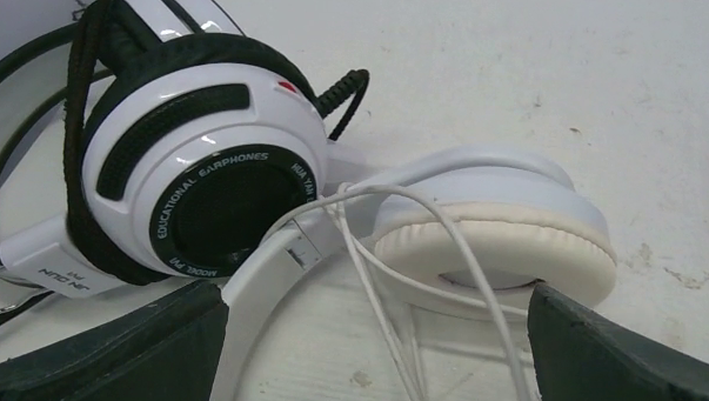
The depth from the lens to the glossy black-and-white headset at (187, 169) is 177 mm.
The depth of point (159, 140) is 179 mm.
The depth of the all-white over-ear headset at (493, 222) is 161 mm.
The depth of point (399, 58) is 325 mm.
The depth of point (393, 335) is 211 mm.
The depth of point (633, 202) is 244 mm.
